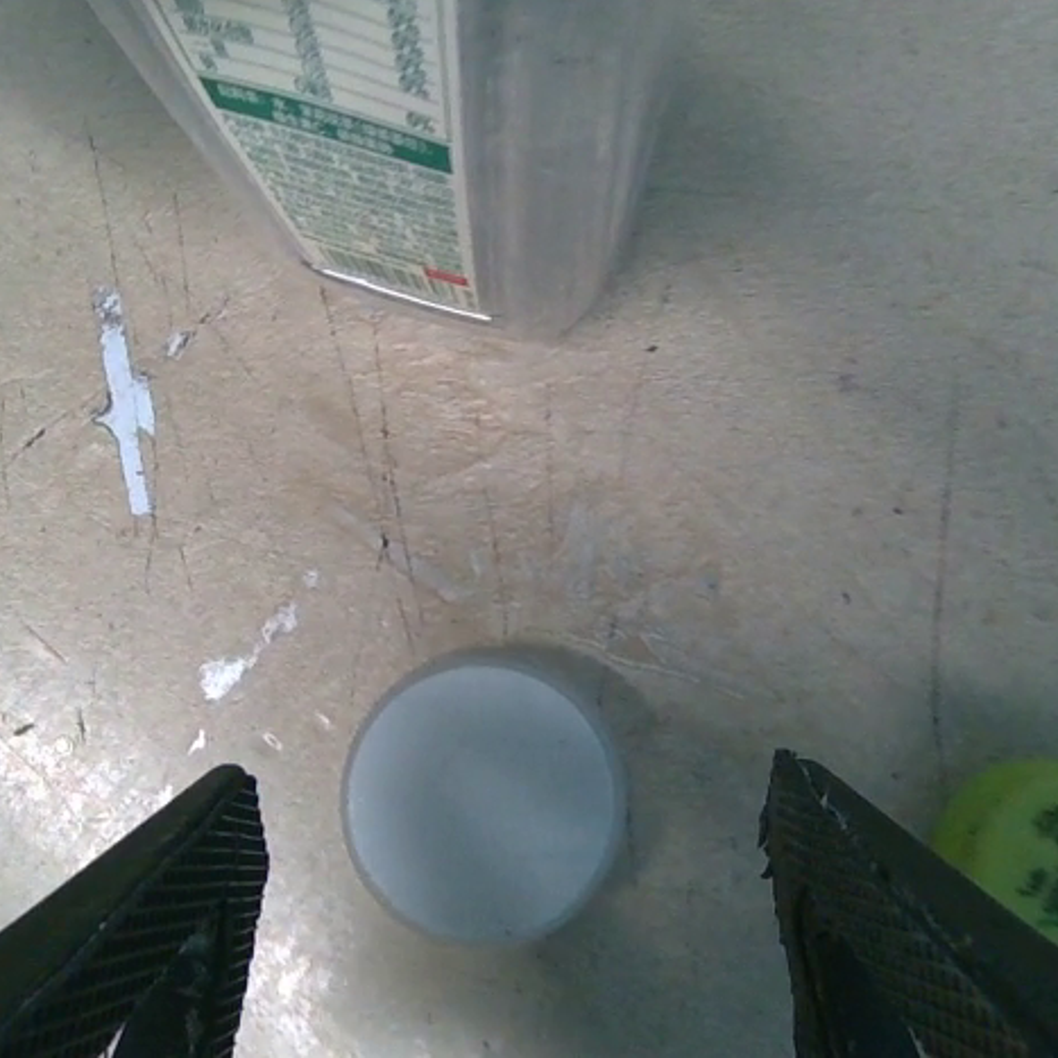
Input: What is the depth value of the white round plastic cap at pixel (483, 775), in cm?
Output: 12.5 centimetres.
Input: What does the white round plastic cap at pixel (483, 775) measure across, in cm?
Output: 3.8 centimetres.
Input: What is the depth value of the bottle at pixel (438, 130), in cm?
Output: 9.1 centimetres.
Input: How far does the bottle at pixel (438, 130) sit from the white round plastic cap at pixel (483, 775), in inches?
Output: 3.3 inches.
